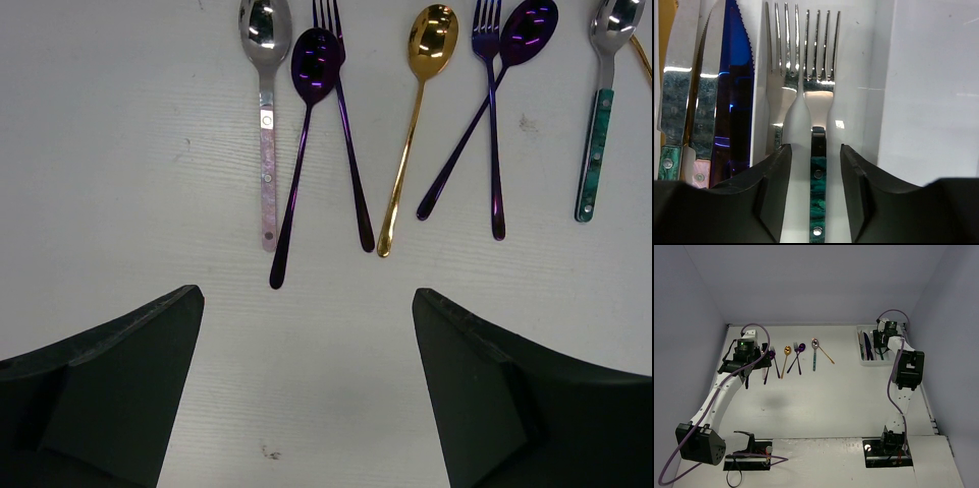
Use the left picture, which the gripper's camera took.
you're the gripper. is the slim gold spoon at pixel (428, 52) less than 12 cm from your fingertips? no
